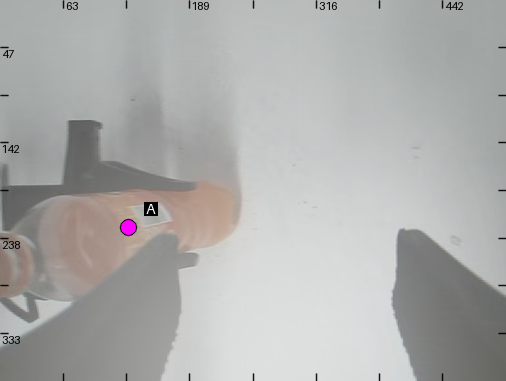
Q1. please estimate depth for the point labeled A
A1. about 25.9 centimetres

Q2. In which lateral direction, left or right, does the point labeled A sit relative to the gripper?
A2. left

